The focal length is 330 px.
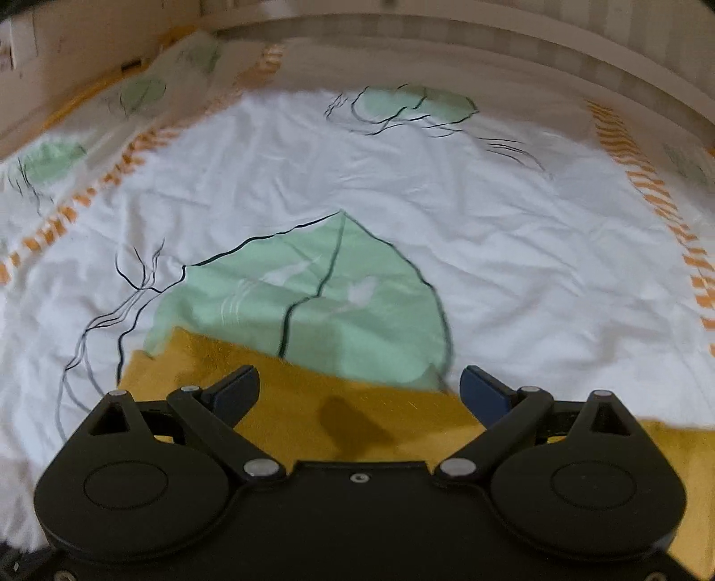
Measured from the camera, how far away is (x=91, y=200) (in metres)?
0.347

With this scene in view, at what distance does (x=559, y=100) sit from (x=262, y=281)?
2.333ft

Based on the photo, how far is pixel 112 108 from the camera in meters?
0.471

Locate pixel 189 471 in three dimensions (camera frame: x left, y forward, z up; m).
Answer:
(0.033, 0.050, -0.034)

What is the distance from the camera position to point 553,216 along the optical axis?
0.940ft

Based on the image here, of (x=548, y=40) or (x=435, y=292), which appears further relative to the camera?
(x=548, y=40)

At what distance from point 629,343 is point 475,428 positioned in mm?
144

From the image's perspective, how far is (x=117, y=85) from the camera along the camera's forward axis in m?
0.512

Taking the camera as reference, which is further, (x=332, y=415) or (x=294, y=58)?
(x=294, y=58)

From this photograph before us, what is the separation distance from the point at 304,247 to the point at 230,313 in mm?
87

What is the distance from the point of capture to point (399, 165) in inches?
14.13

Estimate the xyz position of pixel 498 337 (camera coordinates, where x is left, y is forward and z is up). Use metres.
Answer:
(-0.087, 0.199, -0.027)

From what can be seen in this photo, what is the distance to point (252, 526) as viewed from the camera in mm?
41

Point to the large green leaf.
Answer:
(322, 304)

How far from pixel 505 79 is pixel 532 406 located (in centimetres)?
77.1

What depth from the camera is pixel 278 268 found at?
10.05 inches

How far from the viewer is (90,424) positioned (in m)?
0.059

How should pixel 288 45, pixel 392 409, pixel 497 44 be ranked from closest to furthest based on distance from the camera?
pixel 392 409, pixel 497 44, pixel 288 45
